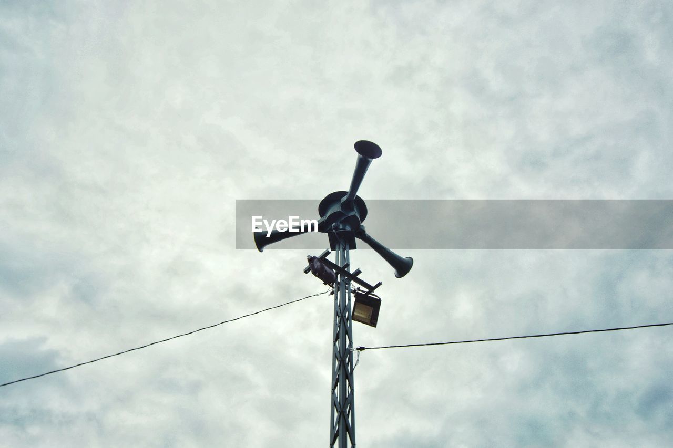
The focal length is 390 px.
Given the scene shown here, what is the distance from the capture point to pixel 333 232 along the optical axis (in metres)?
7.89

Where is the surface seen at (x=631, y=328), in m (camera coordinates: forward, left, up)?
(6.96, -5.25, -1.86)

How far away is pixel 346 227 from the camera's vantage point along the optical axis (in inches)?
308

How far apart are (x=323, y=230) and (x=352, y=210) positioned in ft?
2.42

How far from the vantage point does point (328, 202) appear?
8250 mm

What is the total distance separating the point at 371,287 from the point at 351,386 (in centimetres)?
186

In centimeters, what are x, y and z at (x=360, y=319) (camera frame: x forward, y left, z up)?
(707, -44, -172)

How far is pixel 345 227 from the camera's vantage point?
25.7ft

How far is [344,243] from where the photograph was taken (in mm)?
7910

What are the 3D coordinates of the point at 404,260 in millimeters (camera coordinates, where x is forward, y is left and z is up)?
(8422, -1455, -781)

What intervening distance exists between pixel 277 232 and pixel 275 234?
7cm

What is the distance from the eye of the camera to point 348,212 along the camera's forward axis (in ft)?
25.7

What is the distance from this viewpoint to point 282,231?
27.5 feet

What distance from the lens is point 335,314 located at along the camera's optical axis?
6832 millimetres

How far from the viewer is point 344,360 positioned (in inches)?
245
